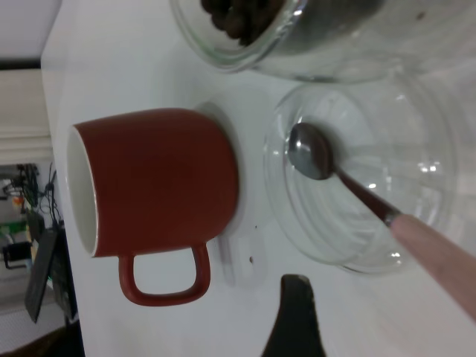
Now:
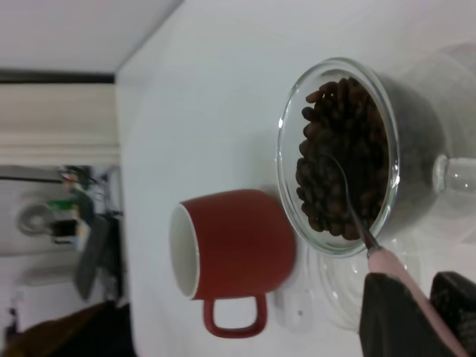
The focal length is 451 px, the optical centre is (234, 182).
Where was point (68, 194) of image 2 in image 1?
[19, 216]
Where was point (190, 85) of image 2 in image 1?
[107, 27]
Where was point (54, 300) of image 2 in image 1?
[13, 332]
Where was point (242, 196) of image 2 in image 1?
[161, 113]
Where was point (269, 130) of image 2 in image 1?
hidden
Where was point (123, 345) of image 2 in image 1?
out of view
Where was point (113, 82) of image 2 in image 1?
[39, 67]
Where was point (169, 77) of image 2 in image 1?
[87, 29]
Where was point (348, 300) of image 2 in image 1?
[307, 220]
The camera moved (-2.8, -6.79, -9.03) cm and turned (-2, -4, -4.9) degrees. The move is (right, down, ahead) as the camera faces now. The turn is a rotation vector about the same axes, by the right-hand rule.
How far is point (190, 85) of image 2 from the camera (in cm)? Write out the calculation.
Match in image 1: (107, 27)
Lens distortion: small
With the camera's turn undone = (107, 27) rotated by (2, 4, 4.9) degrees = (153, 3)
Disparity in y = 3 - 85 = -82 px
Pixels from centre = 3 - 182 = -179 px
Depth = (focal length × move down - pixels from centre × move ahead) / disparity = (451 × (-6.79) - (-179) × (-9.03)) / (-82) = (-3062.29 - 1616.37) / (-82) = -4678.66 / (-82) = 57.1 cm
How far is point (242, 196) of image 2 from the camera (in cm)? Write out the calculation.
Match in image 1: (161, 113)
Lens distortion: small
With the camera's turn undone = (161, 113) rotated by (2, 4, 4.9) degrees = (199, 93)
Disparity in y = 93 - 196 = -103 px
Pixels from centre = 93 - 182 = -89 px
Depth = (focal length × move down - pixels from centre × move ahead) / disparity = (451 × (-6.79) - (-89) × (-9.03)) / (-103) = (-3062.29 - 803.67) / (-103) = -3865.96 / (-103) = 37.5 cm
